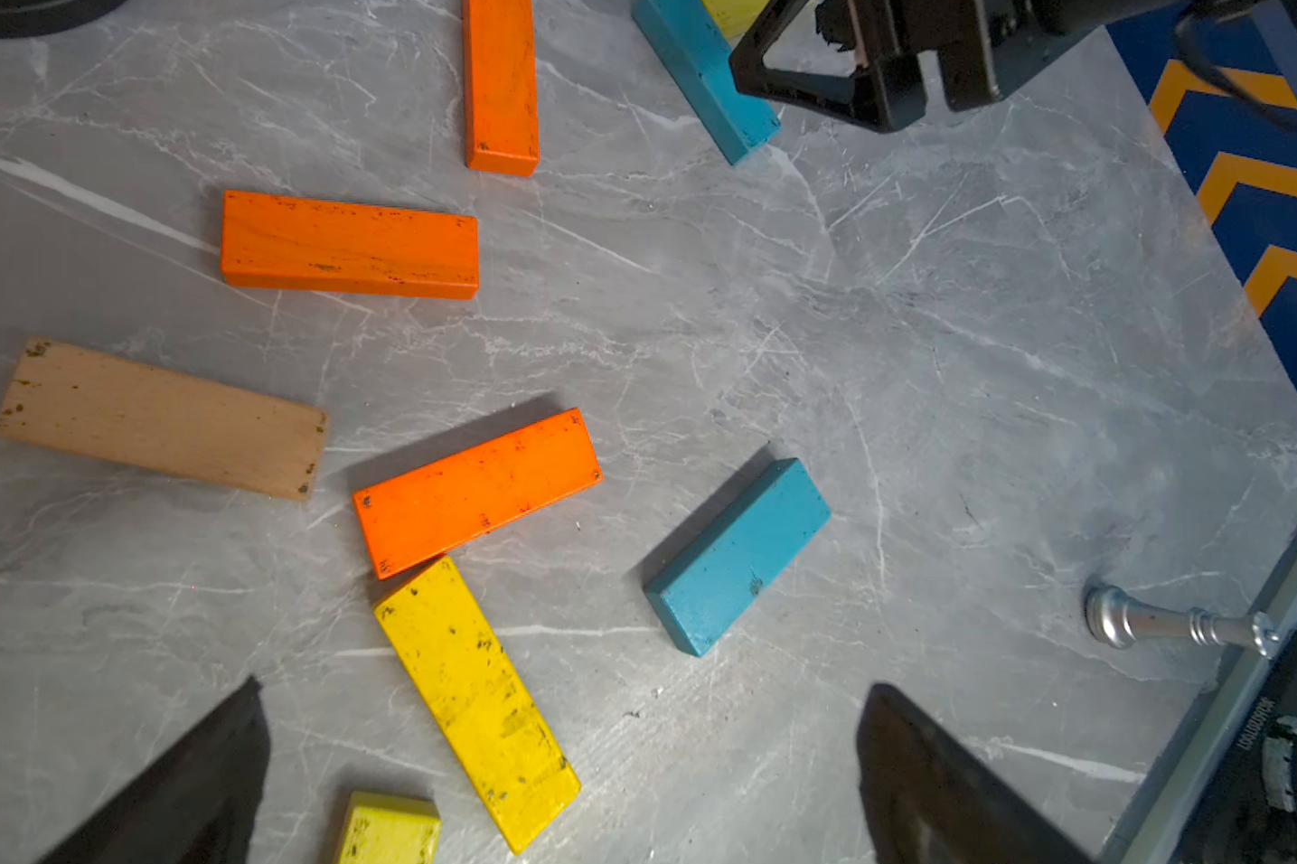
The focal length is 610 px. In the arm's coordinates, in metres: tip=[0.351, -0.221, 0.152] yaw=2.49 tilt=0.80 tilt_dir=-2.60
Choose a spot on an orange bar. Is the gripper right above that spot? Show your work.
Orange bar: at (464, 496)
Where the gripper would land: (443, 627)
Error right in the picture ~ 0.005 m
Error up in the picture ~ 0.041 m
Picture right, in the arm's axes = (cos(yaw), sin(yaw)) = (cos(2.49), sin(2.49)) = (-0.795, 0.606)
Picture up, in the arm's axes = (-sin(yaw), cos(yaw)) = (-0.606, -0.795)
Move = error right * picture right + error up * picture up = 0.005 * (-0.795, 0.606) + 0.041 * (-0.606, -0.795) = (-0.029, -0.030) m
New position = tip + move = (0.351, -0.221) + (-0.029, -0.030) = (0.322, -0.251) m
Distance to move = sqrt((-0.029)**2 + (-0.030)**2) = 0.042 m
Lined up (within 0.02 m)? 0.042 >= 0.02, so no
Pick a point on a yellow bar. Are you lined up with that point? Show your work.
Yellow bar: at (446, 643)
Where the gripper would land: (443, 627)
Error right in the picture ~ 0.001 m
Error up in the picture ~ -0.005 m
Picture right, in the arm's axes = (cos(yaw), sin(yaw)) = (cos(2.49), sin(2.49)) = (-0.795, 0.606)
Picture up, in the arm's axes = (-sin(yaw), cos(yaw)) = (-0.606, -0.795)
Move = error right * picture right + error up * picture up = 0.001 * (-0.795, 0.606) + (-0.005) * (-0.606, -0.795) = (0.002, 0.005) m
New position = tip + move = (0.351, -0.221) + (0.002, 0.005) = (0.353, -0.216) m
Distance to move = sqrt(0.002**2 + 0.005**2) = 0.005 m
Lined up (within 0.02 m)? 0.005 < 0.02, so yes
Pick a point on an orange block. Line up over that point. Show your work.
Orange block: at (307, 244)
Where the gripper would land: (443, 627)
Error right in the picture ~ -0.054 m
Error up in the picture ~ 0.122 m
Picture right, in the arm's axes = (cos(yaw), sin(yaw)) = (cos(2.49), sin(2.49)) = (-0.795, 0.606)
Picture up, in the arm's axes = (-sin(yaw), cos(yaw)) = (-0.606, -0.795)
Move = error right * picture right + error up * picture up = -0.054 * (-0.795, 0.606) + 0.122 * (-0.606, -0.795) = (-0.031, -0.130) m
New position = tip + move = (0.351, -0.221) + (-0.031, -0.130) = (0.320, -0.351) m
Distance to move = sqrt((-0.031)**2 + (-0.130)**2) = 0.134 m
Already lined up (within 0.02 m)? 0.134 >= 0.02, so no
